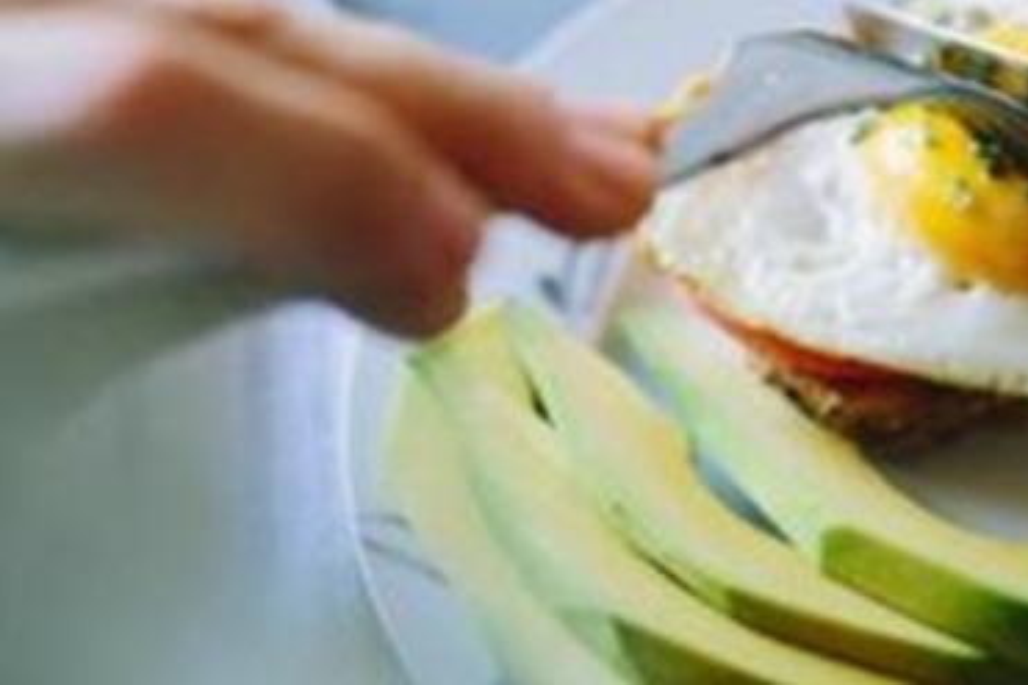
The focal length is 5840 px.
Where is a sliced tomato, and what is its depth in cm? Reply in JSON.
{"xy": [791, 348], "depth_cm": 87.4}
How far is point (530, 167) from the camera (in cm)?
74.6
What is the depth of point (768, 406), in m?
0.877
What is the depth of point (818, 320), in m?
0.871
